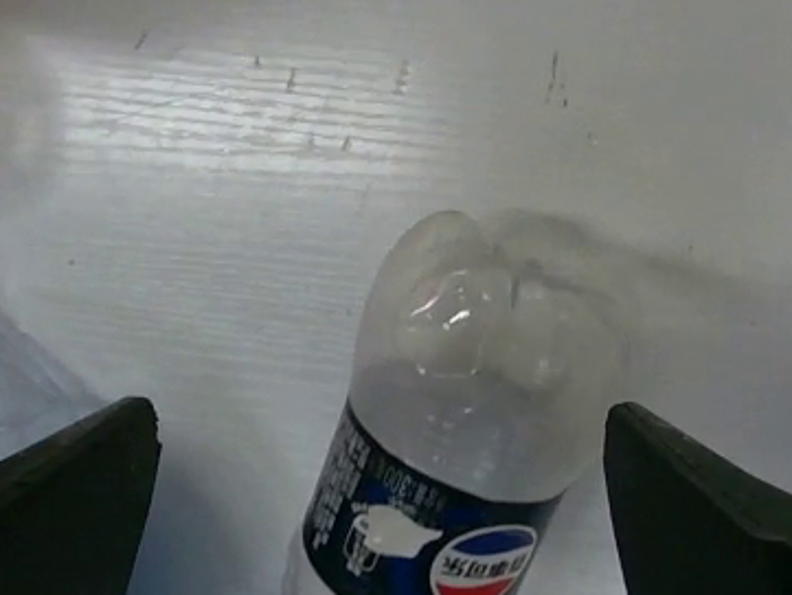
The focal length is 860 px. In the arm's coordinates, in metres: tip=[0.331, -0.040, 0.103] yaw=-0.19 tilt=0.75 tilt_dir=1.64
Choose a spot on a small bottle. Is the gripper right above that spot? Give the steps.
Small bottle: pixel (490, 358)
Spot straight below the gripper: (418, 380)
Gap right in the picture ≈ 0.014 m
Gap up in the picture ≈ 0.005 m
Picture right, in the arm's axes = (cos(yaw), sin(yaw)) = (cos(-0.19), sin(-0.19)) = (0.982, -0.189)
Picture up, in the arm's axes = (-sin(yaw), cos(yaw)) = (0.189, 0.982)
Move = gap right * picture right + gap up * picture up = 0.014 * (0.982, -0.189) + 0.005 * (0.189, 0.982) = (0.015, 0.002) m
New position = tip + move = (0.331, -0.040) + (0.015, 0.002) = (0.346, -0.038) m
Length of the move = sqrt(0.015^2 + 0.002^2) = 0.015 m
Lined up (within 0.02 m)? 0.015 < 0.02, so yes
